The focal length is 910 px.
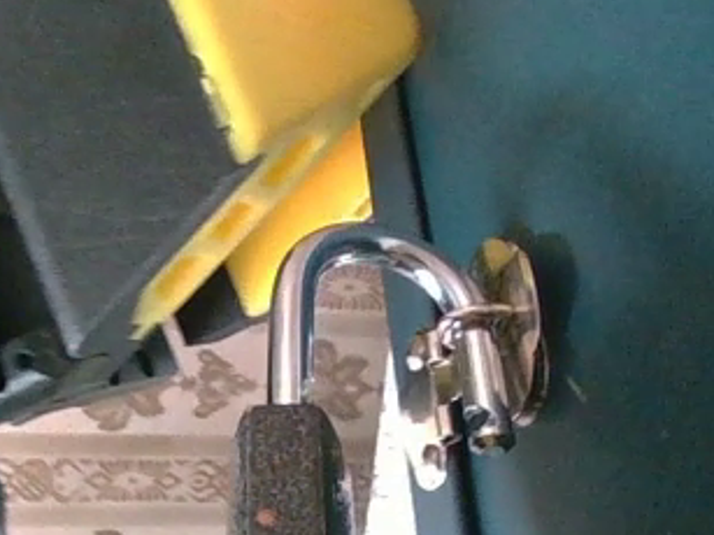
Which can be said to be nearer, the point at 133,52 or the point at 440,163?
the point at 133,52

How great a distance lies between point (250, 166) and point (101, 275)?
0.080 ft

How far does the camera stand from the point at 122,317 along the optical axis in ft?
0.41

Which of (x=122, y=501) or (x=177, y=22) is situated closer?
(x=177, y=22)

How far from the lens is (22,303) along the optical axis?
0.13 metres

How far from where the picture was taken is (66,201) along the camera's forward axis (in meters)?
0.12

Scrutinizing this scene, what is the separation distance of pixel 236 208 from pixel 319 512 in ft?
0.17

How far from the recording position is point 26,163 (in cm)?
11.9

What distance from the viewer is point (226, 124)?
0.384ft

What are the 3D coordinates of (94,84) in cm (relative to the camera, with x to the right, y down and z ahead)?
(-3.5, -2.4, 11.9)

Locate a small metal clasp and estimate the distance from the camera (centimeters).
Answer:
(482,357), 12.6 centimeters

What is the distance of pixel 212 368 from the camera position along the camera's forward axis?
59.4 centimetres

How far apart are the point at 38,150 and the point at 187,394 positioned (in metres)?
0.49

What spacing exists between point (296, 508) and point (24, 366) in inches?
2.36

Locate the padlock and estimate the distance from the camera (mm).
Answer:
(291, 531), 86 mm

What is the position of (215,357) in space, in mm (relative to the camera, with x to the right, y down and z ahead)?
(-94, 59, 593)

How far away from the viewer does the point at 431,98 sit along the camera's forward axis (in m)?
0.15

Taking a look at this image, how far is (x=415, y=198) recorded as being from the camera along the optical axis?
0.505 feet

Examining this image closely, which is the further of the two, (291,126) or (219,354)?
(219,354)
